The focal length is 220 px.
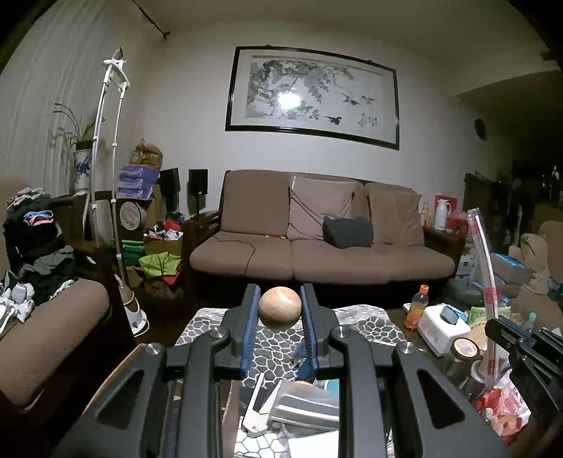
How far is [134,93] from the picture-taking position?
54.05 inches

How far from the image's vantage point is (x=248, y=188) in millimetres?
1728

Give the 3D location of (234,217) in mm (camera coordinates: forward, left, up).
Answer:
(1719, 368, 150)

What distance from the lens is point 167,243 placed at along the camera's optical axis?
4.378ft

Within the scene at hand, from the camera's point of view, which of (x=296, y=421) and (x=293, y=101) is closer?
(x=296, y=421)

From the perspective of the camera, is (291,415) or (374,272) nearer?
(291,415)

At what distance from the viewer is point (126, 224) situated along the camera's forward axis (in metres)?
1.479

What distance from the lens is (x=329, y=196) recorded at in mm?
1636

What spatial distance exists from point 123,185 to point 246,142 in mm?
1171

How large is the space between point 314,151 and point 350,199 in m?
0.564

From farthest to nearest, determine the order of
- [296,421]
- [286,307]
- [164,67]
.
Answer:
1. [164,67]
2. [296,421]
3. [286,307]

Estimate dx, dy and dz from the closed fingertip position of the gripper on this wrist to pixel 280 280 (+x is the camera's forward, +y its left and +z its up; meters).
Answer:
(1.089, 0.003, -0.219)

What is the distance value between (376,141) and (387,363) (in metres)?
2.211

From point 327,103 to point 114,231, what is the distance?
6.613 feet

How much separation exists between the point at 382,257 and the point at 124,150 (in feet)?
7.448

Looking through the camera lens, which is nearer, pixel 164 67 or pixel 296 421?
pixel 296 421

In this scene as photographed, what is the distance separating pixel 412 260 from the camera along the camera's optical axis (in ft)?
4.241

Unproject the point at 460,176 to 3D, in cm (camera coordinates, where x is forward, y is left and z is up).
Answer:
(192.5, -220.6, 73.2)

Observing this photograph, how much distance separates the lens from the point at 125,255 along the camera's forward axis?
136.2 centimetres

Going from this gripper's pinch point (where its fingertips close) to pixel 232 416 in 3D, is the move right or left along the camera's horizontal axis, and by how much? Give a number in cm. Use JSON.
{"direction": "left", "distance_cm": 7.3}

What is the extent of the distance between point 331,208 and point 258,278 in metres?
0.790

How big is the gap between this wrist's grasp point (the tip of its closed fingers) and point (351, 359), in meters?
0.073

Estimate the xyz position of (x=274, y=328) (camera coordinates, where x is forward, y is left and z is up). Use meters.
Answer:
(0.109, 0.003, -0.049)

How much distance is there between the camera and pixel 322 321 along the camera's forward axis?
8.6 cm

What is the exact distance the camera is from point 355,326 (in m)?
0.633

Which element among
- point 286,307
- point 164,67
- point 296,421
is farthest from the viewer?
point 164,67

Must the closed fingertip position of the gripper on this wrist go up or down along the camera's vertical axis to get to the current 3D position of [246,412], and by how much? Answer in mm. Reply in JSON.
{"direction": "down", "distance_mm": 290}
